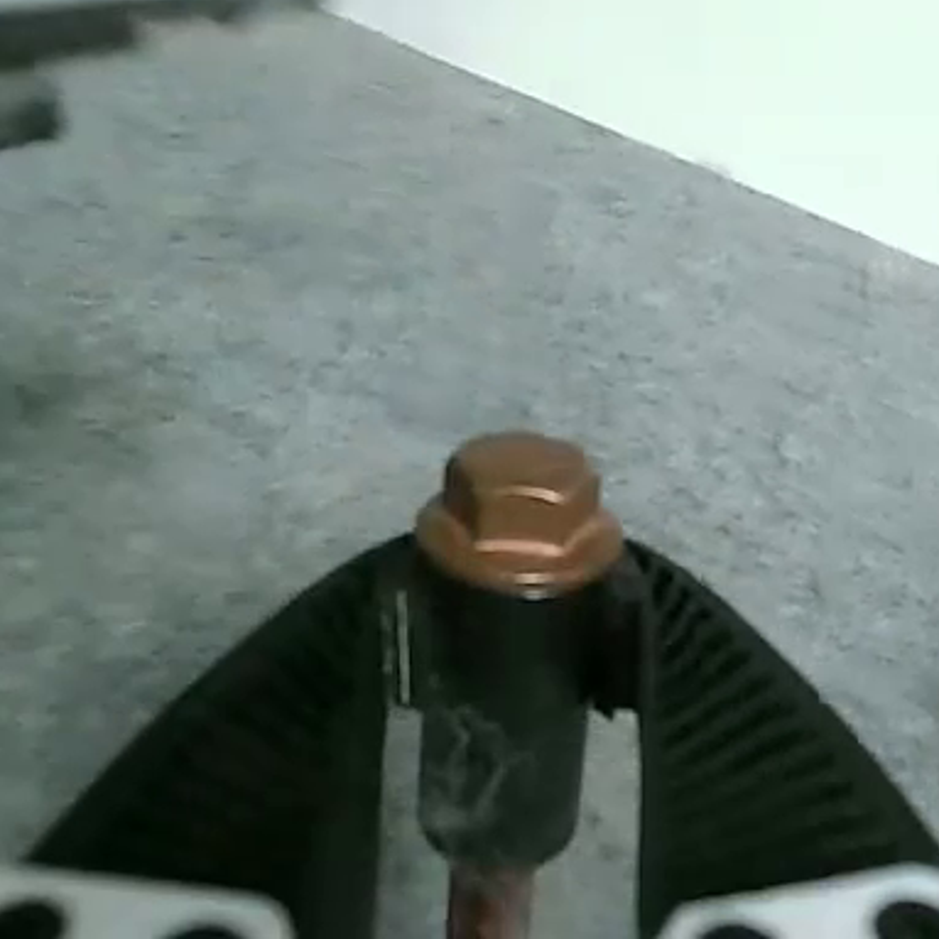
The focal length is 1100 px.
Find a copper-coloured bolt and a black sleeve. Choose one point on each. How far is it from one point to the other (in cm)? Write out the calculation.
Copper-coloured bolt: pixel (523, 508), depth: about 11.1 cm
Black sleeve: pixel (494, 707), depth: about 11.4 cm
Gap in the image plane: about 2.1 cm
Depth gap = 11.4 - 11.1 = 0.3 cm
Total distance = sqrt(gap in the image plane^2 + depth gap^2) = sqrt(2.1^2 + 0.3^2) = 2.1 cm
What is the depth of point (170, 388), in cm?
30.7
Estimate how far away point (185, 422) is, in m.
0.297
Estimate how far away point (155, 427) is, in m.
0.293
